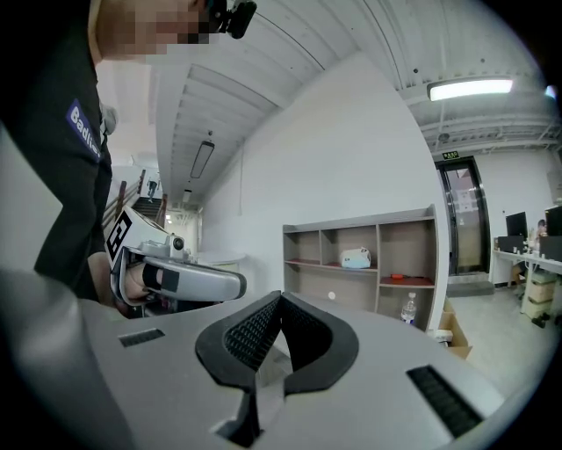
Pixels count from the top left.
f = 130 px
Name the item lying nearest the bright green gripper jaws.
The gripper jaws are black, not green.
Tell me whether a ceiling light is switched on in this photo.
Yes, a ceiling light is glowing at the upper right.
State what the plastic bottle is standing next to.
The shelving unit against the wall.
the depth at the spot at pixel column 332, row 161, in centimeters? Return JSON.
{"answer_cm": 84.8}
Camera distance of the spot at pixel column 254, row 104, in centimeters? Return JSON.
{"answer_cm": 139.1}
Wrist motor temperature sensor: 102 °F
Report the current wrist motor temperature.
102 °F
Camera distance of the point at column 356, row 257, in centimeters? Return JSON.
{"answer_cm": 57.7}
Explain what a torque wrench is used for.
A torque wrench is used to tighten bolts or nuts to a specific torque.
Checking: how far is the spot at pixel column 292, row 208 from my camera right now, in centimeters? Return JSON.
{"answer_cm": 110.6}
